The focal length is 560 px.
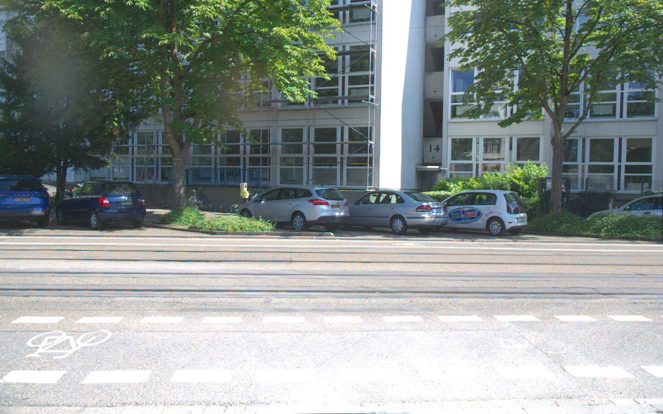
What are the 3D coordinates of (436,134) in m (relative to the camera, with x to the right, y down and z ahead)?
(6.42, -4.27, 35.93)

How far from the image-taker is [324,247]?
1383cm

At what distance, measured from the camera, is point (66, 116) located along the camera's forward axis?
19945mm

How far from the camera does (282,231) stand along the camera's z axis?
1757 cm

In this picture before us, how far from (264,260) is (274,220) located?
7610mm

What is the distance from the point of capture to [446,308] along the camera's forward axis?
23.9 feet

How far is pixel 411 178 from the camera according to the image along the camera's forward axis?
103 feet

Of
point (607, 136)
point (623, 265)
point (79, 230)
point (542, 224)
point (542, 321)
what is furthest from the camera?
point (607, 136)

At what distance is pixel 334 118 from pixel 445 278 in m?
18.6

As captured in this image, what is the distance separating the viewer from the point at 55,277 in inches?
349

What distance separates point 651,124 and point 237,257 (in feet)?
86.6

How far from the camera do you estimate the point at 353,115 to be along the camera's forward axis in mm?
26657

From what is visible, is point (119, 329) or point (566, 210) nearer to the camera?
point (119, 329)

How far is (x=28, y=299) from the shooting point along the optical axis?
733 centimetres

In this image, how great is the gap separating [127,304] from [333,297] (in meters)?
2.73

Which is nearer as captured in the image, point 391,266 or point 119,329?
point 119,329

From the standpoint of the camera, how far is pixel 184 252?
12.2m

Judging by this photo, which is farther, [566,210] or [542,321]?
[566,210]

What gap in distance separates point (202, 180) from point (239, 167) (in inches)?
105

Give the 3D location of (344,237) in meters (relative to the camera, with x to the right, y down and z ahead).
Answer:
(0.22, 0.96, 16.59)

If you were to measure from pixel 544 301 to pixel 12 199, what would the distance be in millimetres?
15693

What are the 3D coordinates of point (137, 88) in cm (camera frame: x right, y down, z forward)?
(-752, -416, 2109)

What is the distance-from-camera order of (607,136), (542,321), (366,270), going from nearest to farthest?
(542,321)
(366,270)
(607,136)
